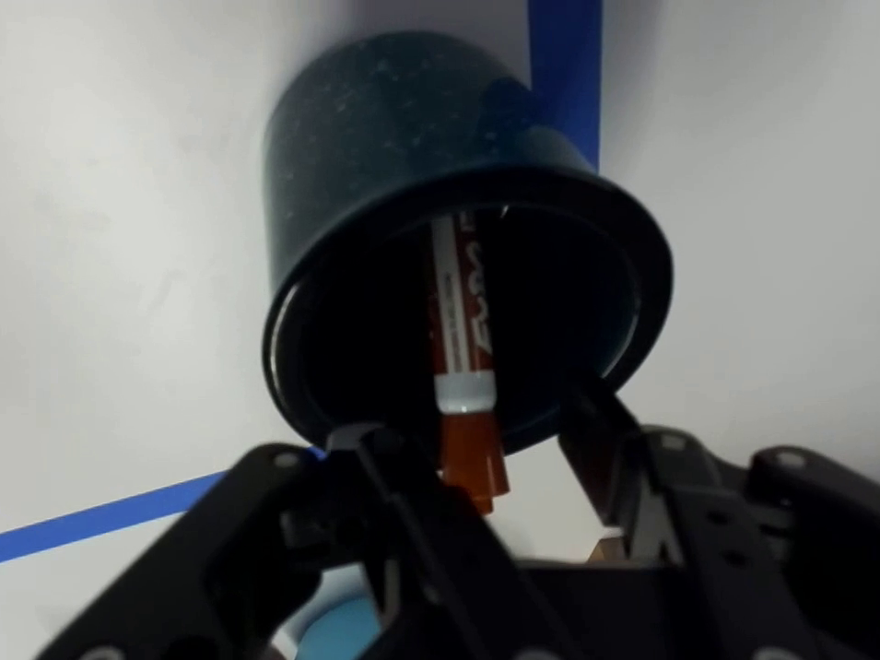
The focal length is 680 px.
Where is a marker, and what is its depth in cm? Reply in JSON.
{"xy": [463, 322], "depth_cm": 18.5}
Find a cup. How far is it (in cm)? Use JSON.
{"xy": [405, 119], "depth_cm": 16.0}
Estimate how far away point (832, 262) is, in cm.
30.4
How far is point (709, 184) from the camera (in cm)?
26.4
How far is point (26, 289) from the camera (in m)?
0.25
